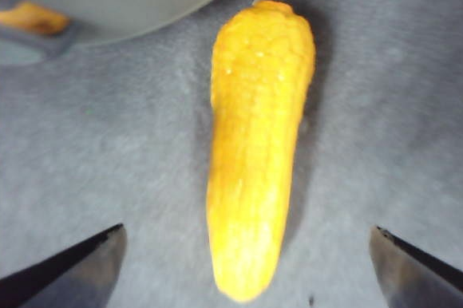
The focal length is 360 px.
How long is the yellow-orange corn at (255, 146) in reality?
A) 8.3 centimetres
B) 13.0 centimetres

B

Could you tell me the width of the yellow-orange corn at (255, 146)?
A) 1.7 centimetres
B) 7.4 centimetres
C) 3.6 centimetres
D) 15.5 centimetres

C

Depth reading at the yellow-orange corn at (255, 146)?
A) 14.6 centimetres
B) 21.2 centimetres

A

